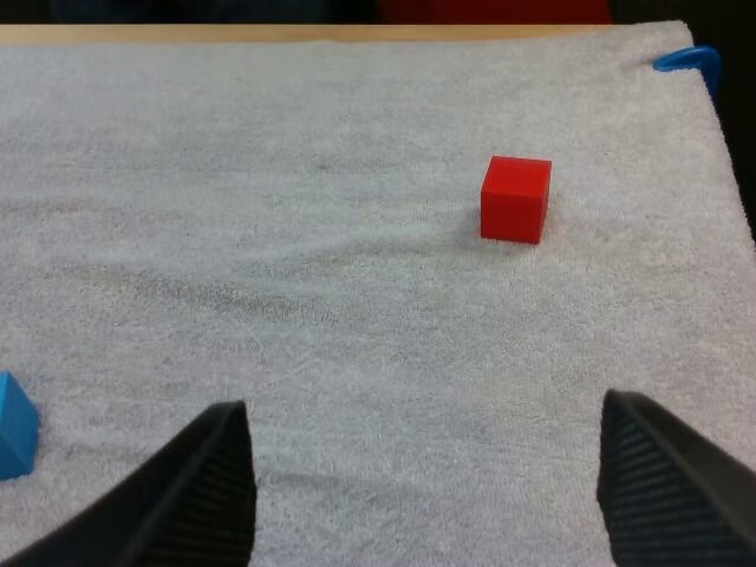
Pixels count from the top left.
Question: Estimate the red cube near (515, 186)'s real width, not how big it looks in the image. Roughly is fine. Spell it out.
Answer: Forty-three millimetres.

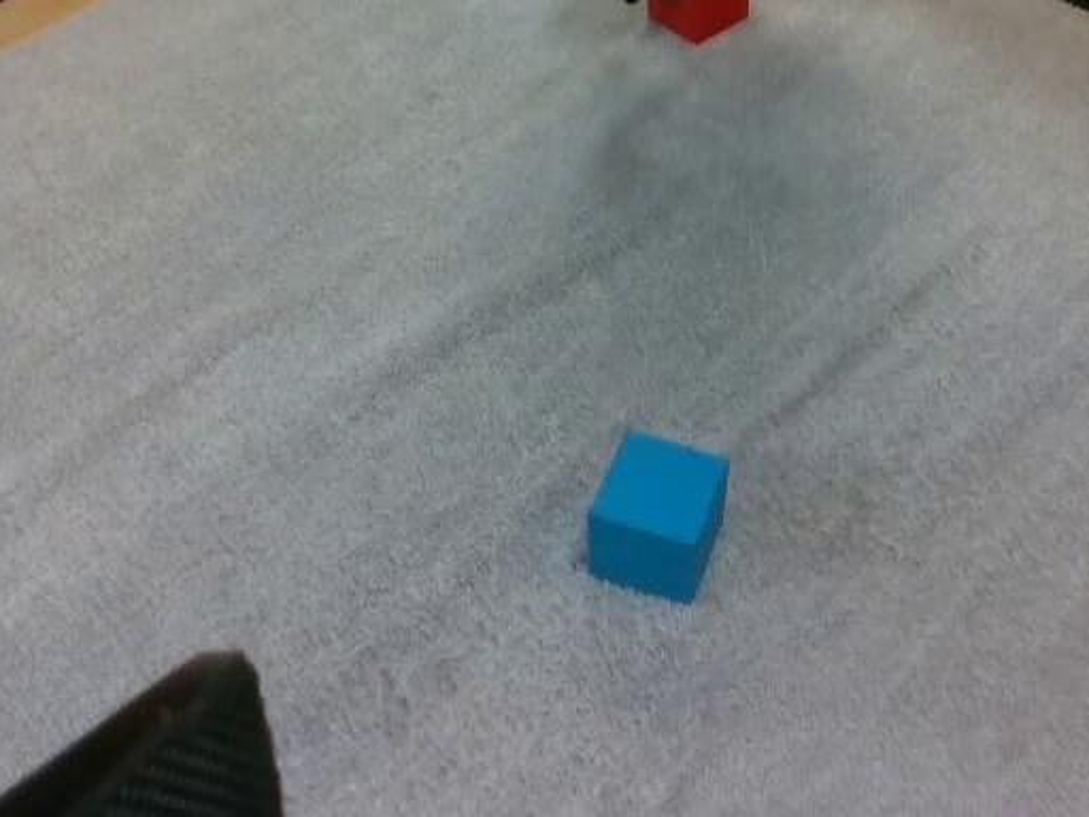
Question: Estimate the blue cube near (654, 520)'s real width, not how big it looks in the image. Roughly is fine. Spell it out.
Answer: Forty-two millimetres.

